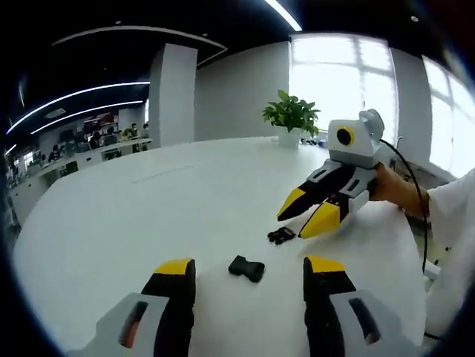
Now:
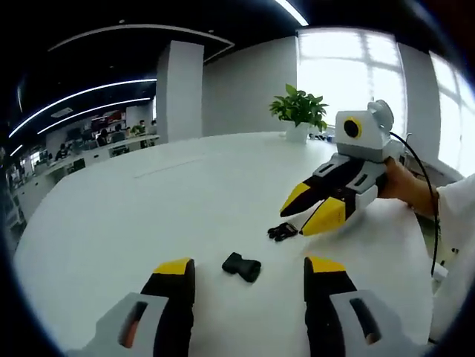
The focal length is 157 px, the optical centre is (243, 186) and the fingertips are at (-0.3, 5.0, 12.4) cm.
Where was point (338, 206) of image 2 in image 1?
[333, 210]
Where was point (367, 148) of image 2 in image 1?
[359, 155]
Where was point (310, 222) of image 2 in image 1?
[307, 225]
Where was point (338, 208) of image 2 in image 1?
[333, 212]
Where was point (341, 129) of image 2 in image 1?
[334, 137]
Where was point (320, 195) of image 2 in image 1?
[314, 199]
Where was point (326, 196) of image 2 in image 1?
[321, 201]
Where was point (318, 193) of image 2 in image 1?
[312, 197]
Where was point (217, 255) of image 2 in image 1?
[219, 258]
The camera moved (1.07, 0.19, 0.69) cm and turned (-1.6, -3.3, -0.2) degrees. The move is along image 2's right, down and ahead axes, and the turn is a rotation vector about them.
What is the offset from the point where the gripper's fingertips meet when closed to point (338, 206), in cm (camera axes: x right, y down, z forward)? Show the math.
Same point in image 1: (333, 210)
Lens distortion: too large to triangulate
Depth: about 13.0 cm
Right of the camera: about 9.1 cm
Down from the camera: about 1.9 cm
Offset = (right, down, depth) - fingertips = (9.1, 1.9, 13.0) - (-0.3, 5.0, 12.4) = (9.4, -3.1, 0.6) cm
Would the fingertips close on that exact spot? no
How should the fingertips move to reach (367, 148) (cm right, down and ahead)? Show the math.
Same point in image 1: (359, 155)
Lens distortion: too large to triangulate
Depth: about 14.4 cm
Right of the camera: about 15.2 cm
Down from the camera: about -4.7 cm
Offset = (right, down, depth) - fingertips = (15.2, -4.7, 14.4) - (-0.3, 5.0, 12.4) = (15.5, -9.7, 2.0) cm
Would the fingertips close on that exact spot? no
